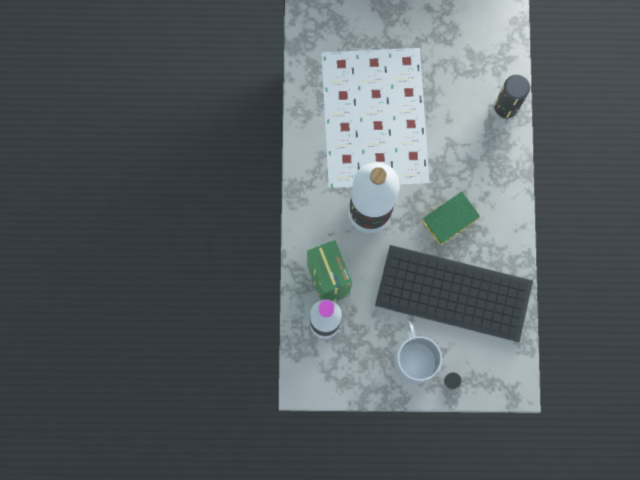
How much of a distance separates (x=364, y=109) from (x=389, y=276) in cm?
36.3

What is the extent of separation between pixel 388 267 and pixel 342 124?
0.32m

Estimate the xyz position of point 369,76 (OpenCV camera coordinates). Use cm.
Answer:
(10.5, -34.7, 244.3)

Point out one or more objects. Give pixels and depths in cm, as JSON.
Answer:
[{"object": "box", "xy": [329, 272], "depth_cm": 218.1}, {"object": "keyboard", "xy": [454, 293], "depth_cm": 233.7}]

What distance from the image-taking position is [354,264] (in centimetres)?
236.4

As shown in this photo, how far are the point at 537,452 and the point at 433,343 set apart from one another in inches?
39.32

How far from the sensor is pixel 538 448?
3093 mm

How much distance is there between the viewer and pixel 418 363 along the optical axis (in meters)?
2.32

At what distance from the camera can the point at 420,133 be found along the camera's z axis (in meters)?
2.42

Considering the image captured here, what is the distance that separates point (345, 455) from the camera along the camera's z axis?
3085 millimetres

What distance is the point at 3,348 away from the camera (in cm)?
313.3

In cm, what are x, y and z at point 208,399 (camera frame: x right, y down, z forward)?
(-30.1, 43.1, 311.1)

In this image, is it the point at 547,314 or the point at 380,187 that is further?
the point at 547,314

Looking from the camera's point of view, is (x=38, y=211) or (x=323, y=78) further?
(x=38, y=211)

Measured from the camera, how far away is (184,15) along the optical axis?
3325 millimetres

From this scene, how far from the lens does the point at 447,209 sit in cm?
236.3

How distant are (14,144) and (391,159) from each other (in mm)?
1316

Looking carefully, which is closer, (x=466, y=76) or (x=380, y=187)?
(x=380, y=187)
